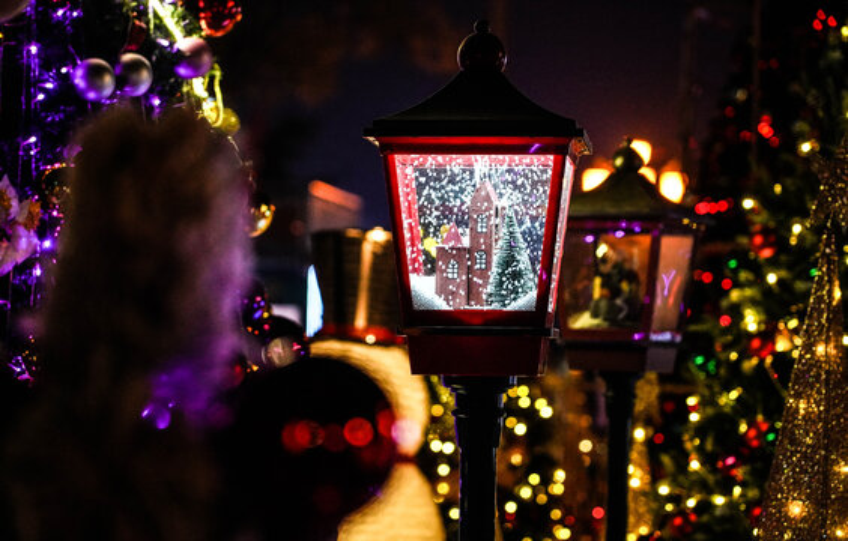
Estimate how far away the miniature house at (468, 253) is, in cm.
313.5
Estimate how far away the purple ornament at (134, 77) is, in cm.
423.0
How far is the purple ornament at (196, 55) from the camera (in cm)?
481.6
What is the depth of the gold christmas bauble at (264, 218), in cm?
553.9
